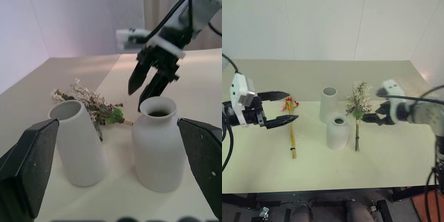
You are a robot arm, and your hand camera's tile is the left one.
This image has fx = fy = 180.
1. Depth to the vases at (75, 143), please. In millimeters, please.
251 millimeters.
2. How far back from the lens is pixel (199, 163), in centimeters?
8.4 centimeters.
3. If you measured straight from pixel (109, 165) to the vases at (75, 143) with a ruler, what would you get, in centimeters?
10.8 centimeters.
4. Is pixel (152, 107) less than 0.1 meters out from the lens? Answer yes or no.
No.
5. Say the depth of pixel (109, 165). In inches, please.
13.1 inches.
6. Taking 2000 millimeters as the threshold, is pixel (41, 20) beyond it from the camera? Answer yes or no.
No.
